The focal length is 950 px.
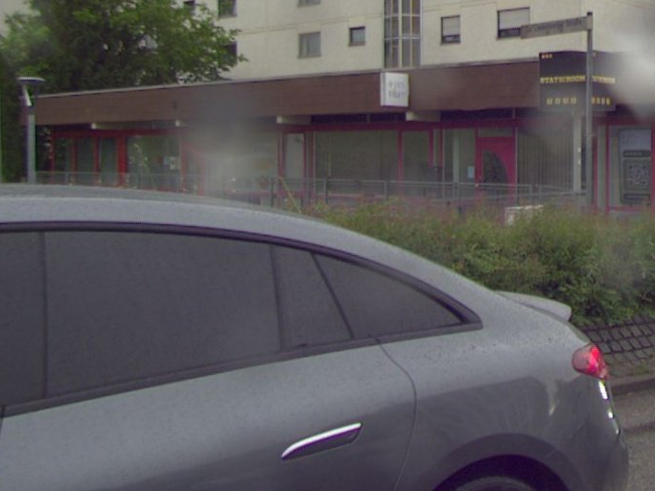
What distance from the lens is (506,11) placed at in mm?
41687

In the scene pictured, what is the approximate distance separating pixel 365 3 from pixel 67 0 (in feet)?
47.5

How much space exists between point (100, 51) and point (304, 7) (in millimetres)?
13771

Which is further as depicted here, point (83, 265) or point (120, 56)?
point (120, 56)

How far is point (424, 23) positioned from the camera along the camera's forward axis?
45193mm

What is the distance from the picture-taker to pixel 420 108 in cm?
2448

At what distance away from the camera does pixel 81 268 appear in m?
2.34

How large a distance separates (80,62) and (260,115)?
13.1 m

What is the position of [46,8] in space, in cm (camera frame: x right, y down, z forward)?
(-1125, -933, 4029)

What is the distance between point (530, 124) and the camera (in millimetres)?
23230

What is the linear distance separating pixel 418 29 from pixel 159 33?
12.8 meters

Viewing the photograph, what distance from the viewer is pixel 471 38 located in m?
43.2

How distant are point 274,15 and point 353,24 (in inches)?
246

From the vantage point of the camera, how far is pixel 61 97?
121 ft

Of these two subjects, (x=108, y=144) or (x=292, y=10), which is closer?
(x=108, y=144)

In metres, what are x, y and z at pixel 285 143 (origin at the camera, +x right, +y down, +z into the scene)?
(-1.26, -3.07, 30.04)

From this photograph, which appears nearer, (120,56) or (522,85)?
(522,85)

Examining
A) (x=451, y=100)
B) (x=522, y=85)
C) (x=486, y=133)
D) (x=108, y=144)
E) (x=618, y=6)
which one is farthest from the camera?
(x=618, y=6)

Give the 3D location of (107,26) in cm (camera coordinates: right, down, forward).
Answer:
(-903, -885, 4104)

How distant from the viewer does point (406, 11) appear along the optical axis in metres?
48.3

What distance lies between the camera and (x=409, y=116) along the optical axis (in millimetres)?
24463

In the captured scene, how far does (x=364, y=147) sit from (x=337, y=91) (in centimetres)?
202

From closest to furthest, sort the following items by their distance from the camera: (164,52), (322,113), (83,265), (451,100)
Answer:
(83,265)
(451,100)
(322,113)
(164,52)
